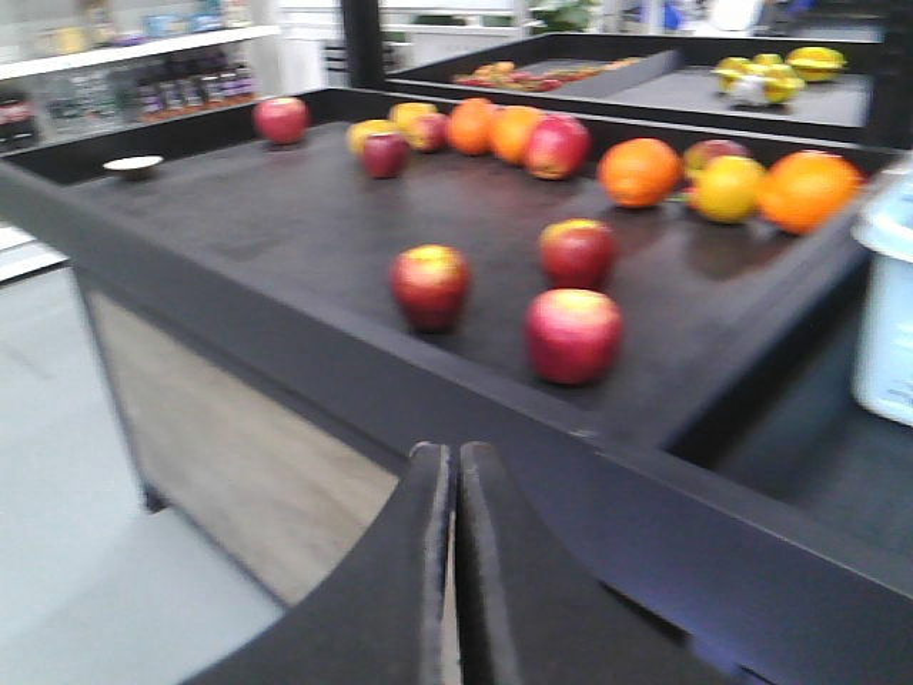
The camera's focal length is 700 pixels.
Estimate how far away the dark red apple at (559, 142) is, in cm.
104.5
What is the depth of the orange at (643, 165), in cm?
89.3
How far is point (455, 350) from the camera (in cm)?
66.3
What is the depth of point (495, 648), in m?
0.067
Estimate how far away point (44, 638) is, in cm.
124.5
